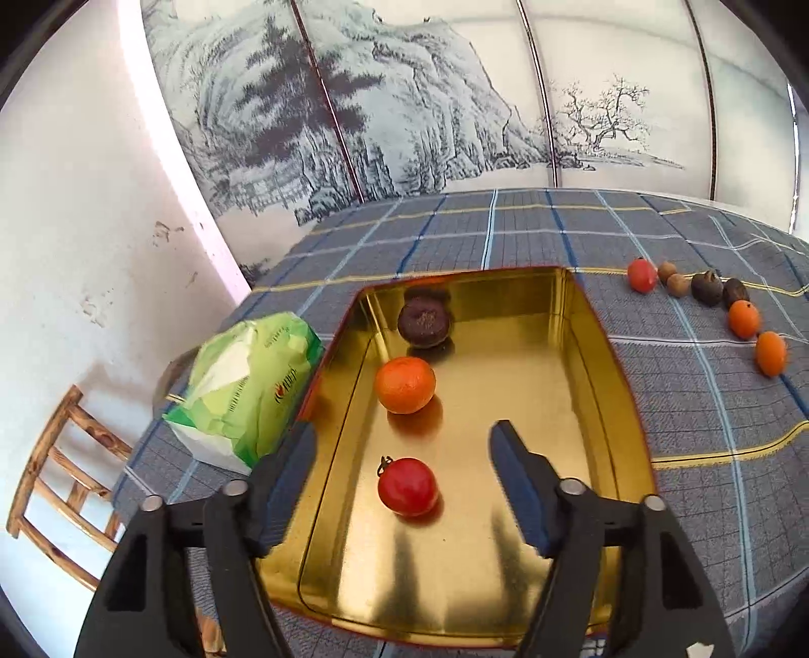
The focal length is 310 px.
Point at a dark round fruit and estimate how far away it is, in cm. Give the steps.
Position in the image: (422, 323)
Opposite edges: (397, 322), (450, 322)
Span in pixels = 450 - 397 = 53 px
Physical span ≈ 4.2 cm
Distance from the camera = focal length · physical span / span in pixels = 310 · 4.2 / 53 = 24.6 cm
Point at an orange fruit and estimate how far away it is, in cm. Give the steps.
Position in the image: (405, 380)
Opposite edges: (374, 385), (435, 385)
Span in pixels = 435 - 374 = 61 px
Physical span ≈ 3.8 cm
Distance from the camera = focal length · physical span / span in pixels = 310 · 3.8 / 61 = 19.3 cm
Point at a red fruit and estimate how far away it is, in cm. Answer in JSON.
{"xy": [405, 487], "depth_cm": 14.4}
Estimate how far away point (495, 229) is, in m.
0.405
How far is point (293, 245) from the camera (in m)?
0.848
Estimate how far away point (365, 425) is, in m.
0.210
